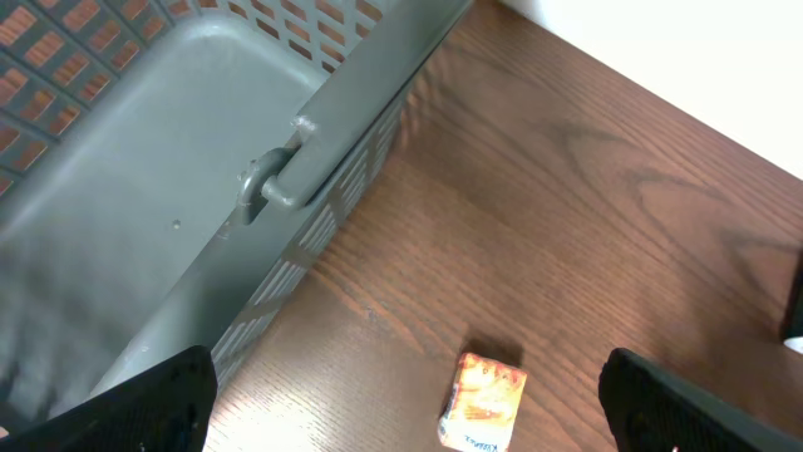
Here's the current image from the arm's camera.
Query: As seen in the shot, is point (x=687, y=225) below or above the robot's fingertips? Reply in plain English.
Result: In the shot, point (x=687, y=225) is above the robot's fingertips.
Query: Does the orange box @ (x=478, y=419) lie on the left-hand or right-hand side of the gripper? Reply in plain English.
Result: To bring the tool in line with the orange box, nudge it right.
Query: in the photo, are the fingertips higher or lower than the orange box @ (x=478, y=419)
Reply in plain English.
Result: The fingertips are higher in the photo.
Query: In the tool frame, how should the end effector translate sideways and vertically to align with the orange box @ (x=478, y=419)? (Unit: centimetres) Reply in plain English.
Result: In the gripper frame, pointing the fingers straight at the orange box @ (x=478, y=419) calls for a shift of 5.8 centimeters to the right and 20.7 centimeters down.
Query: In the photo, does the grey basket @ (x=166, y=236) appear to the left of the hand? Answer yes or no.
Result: yes
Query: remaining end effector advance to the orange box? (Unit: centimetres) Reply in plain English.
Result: Only counting the approach direction, the orange box is forward of the fingertip plane by 15.1 centimeters.
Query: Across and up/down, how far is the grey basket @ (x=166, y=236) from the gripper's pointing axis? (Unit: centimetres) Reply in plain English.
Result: To line the gripper up with the grey basket @ (x=166, y=236) in its own frame, it should move 21.2 centimeters to the left and 9.3 centimeters down.
